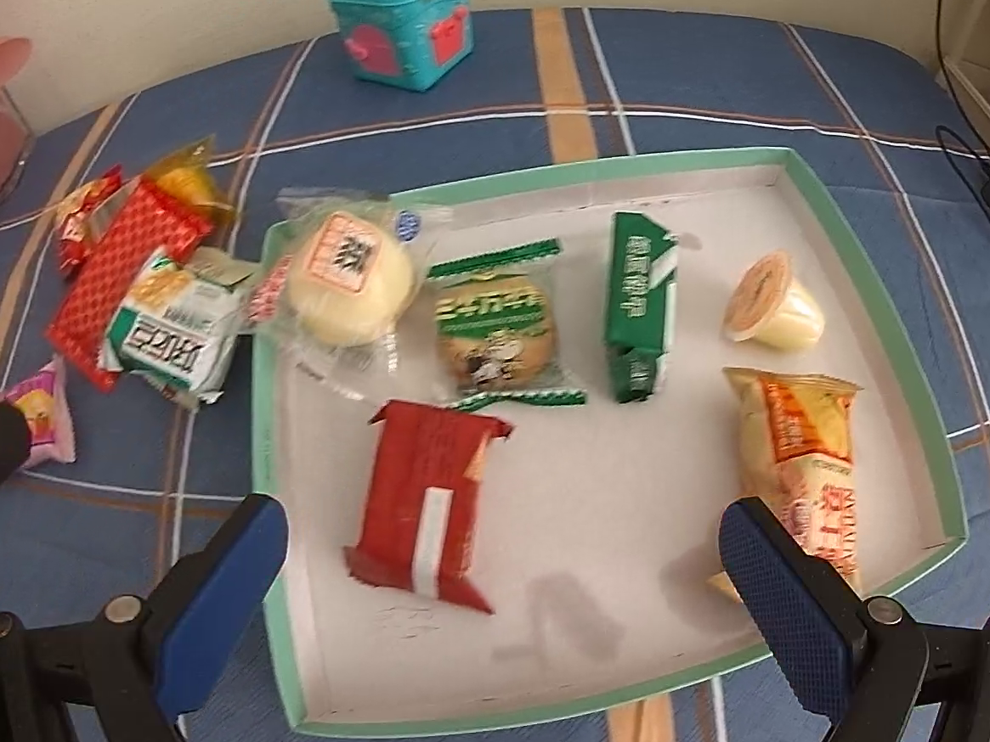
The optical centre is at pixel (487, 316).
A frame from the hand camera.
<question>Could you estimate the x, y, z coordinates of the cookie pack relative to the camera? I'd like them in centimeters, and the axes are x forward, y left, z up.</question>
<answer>21.4, 0.0, 0.8</answer>
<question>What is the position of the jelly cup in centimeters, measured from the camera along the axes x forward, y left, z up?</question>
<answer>19.4, -11.4, 1.7</answer>
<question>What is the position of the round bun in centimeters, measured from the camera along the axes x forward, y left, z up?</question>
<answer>20.1, 5.9, 2.5</answer>
